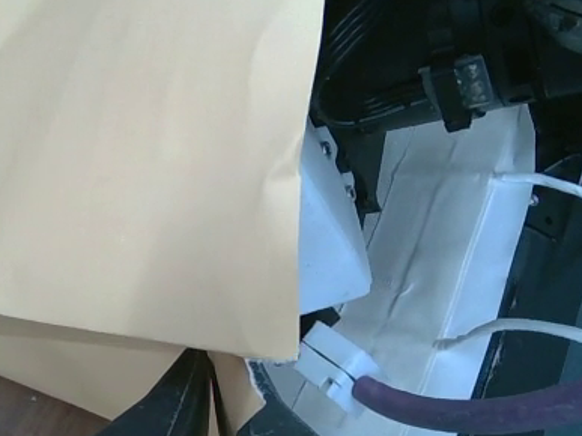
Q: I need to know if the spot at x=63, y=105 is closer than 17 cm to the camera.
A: Yes
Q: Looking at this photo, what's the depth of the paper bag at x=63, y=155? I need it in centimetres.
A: I'd say 13.1 cm.
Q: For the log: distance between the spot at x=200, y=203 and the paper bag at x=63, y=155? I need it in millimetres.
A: About 39 mm apart.
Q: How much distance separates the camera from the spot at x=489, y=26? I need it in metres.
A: The depth is 0.160 m.
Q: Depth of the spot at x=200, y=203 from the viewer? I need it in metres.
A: It's roughly 0.114 m from the lens.
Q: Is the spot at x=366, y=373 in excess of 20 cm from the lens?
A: No
